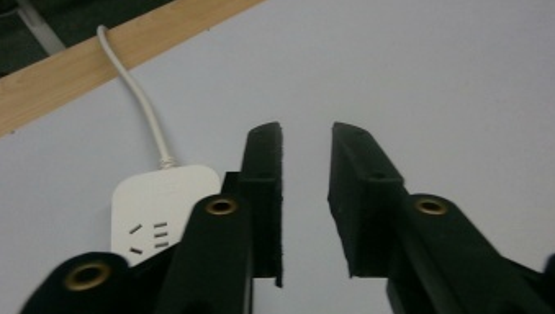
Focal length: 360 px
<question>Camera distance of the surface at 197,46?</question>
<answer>37 cm.</answer>
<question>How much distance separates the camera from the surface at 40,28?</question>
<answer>148 cm.</answer>
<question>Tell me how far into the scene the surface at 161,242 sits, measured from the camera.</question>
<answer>20 cm.</answer>
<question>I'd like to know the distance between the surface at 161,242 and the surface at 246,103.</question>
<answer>16 cm.</answer>
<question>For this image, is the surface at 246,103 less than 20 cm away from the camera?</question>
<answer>No.</answer>
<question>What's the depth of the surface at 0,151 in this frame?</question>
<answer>28 cm.</answer>
